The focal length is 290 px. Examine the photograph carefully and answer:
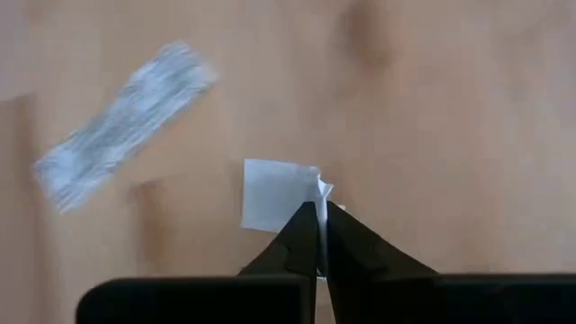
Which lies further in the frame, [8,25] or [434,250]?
[8,25]

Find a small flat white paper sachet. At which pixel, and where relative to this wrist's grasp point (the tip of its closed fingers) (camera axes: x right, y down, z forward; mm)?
(274, 193), offset (-18, -6, 6)

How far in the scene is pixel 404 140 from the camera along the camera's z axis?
4.34 inches

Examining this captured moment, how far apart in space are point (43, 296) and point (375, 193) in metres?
0.148

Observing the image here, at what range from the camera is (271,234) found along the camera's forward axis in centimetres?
11.4

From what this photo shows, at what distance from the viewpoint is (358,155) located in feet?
0.368

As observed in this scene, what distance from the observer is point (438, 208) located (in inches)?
4.16

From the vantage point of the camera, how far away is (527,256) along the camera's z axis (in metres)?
0.100

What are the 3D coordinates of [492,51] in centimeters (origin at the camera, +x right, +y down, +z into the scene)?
(7.4, -4.2, 10.9)

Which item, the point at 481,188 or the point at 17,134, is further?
the point at 17,134

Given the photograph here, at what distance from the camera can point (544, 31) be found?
0.107 metres

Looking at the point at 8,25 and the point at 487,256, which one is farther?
the point at 8,25

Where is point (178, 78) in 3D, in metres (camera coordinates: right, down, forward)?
(-0.051, -0.037, 0.127)

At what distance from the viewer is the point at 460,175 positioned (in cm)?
10.6

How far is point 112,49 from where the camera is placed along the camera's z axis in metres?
0.135

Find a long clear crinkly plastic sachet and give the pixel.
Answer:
(121,122)

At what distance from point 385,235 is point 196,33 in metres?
0.116

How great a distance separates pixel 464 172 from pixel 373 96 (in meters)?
0.043

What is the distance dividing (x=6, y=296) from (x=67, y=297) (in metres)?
0.030
